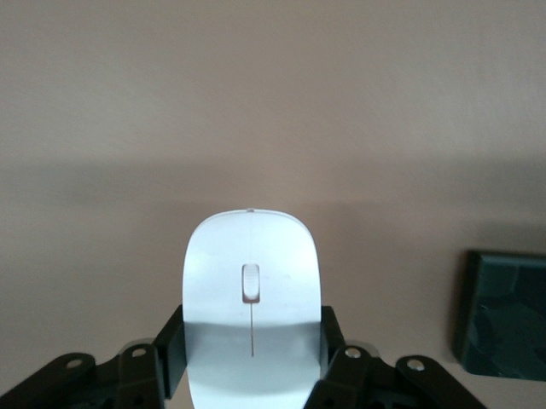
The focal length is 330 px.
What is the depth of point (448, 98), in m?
0.200
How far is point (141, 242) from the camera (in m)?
0.231
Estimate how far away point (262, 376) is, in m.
0.134
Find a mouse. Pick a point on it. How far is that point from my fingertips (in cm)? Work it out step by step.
Where the fingertips would meet: at (254, 333), depth ≈ 16.4 cm
Mouse: at (251, 277), depth ≈ 13.1 cm
Forward = object depth - fingertip depth = 13.1 - 16.4 = -3.3 cm
Right of the fingertips ≈ 0.1 cm
Down from the fingertips ≈ -3.5 cm
Total distance = sqrt(forward^2 + right^2 + down^2) = sqrt((-3.3)^2 + 0.1^2 + (-3.5)^2) = 4.8 cm
